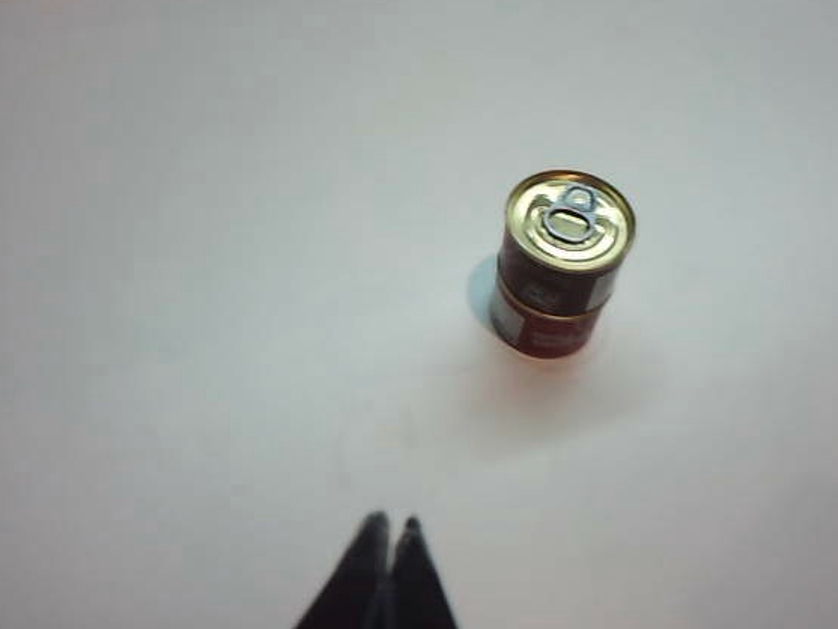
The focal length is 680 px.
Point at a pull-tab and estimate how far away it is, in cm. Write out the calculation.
Location: (569, 218)
Opposite edges: (558, 200), (593, 233)
Size in the image = √((593 - 558)² + (233 - 200)²) = 48 px
Physical size ≈ 2.1 cm
Depth = focal length × physical size / size in the image = 680 × 2.1 / 48 = 29.8 cm
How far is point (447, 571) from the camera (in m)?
0.270
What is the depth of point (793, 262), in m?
0.376
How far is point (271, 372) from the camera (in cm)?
31.4
